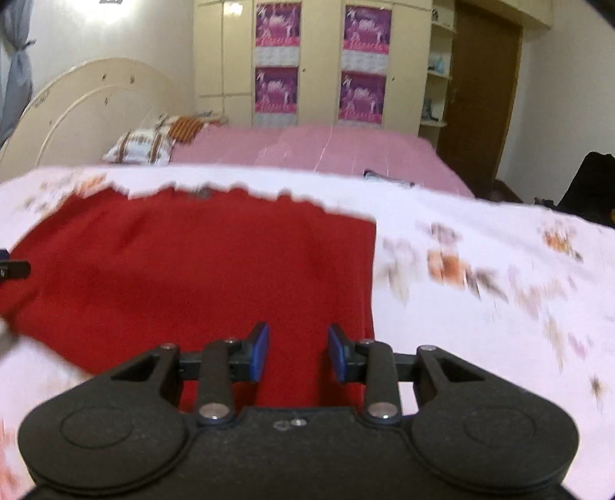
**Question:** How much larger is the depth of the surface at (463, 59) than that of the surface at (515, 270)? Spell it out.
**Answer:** One hundred sixty-four centimetres

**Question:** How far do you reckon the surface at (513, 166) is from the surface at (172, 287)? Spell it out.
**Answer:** Three hundred thirty-four centimetres

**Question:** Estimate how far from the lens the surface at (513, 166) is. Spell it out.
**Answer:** Two hundred thirty-three centimetres

